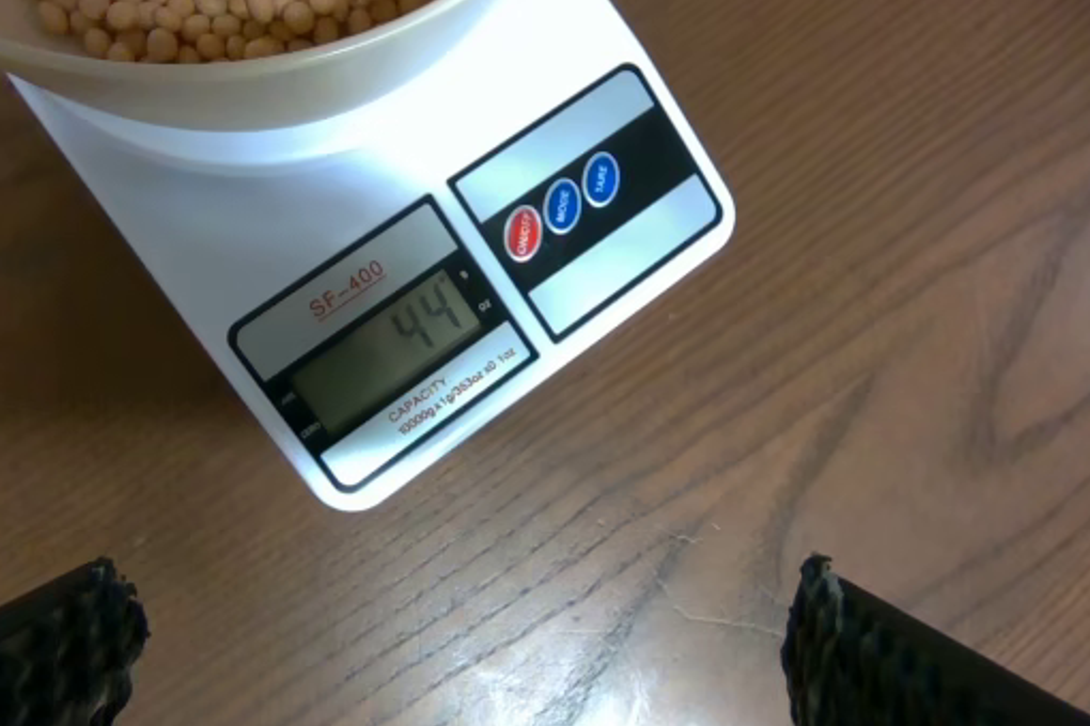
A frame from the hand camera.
Which one is farther, camera-wise: the bowl or the white scale? -> white scale
3 cm wide hole, the display pass or not -> Yes
how long the display in real life
Give it in cm. Number only. -> 5.1
